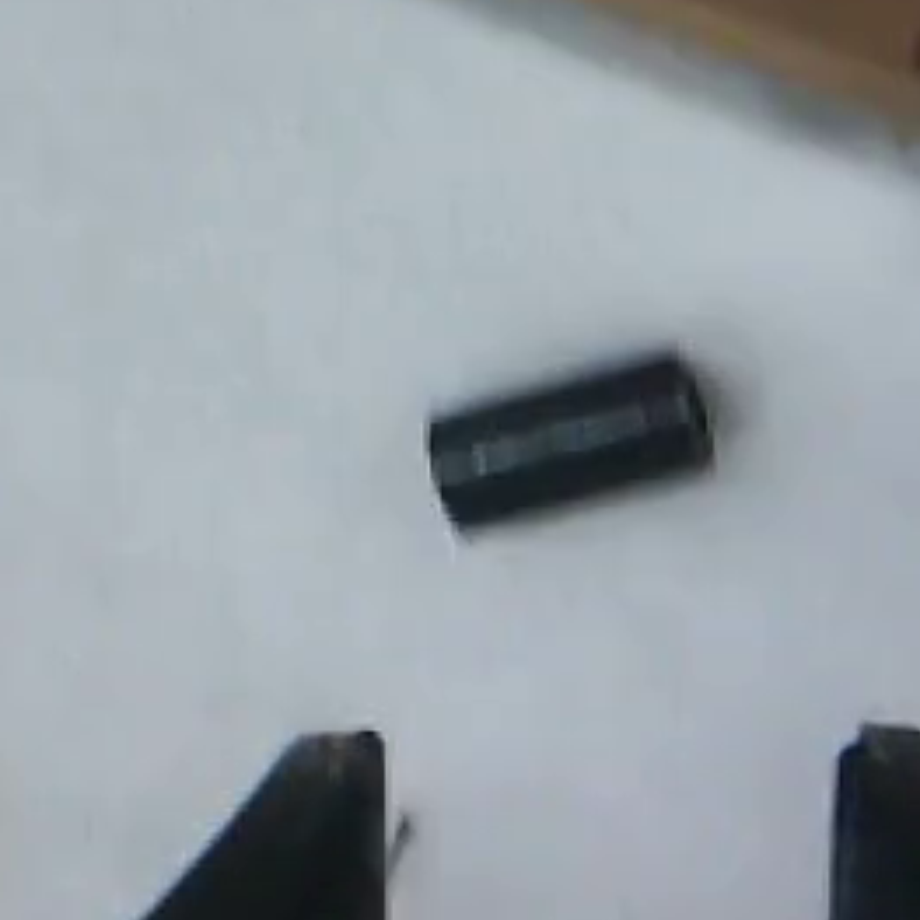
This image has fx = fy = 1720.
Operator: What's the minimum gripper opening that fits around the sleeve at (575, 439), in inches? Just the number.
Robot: 0.7
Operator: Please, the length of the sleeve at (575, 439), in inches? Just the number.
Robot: 1.5
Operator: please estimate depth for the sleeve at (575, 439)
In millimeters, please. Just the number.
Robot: 224
